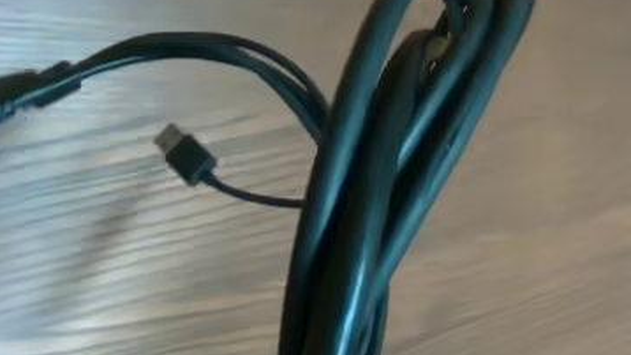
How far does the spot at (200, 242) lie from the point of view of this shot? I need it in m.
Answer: 0.378
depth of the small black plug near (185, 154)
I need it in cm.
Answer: 36.6
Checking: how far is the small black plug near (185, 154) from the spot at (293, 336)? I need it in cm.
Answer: 30.0
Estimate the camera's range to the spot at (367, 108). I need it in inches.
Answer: 3.2
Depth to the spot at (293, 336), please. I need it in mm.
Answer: 79
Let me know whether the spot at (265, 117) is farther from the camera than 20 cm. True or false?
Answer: True
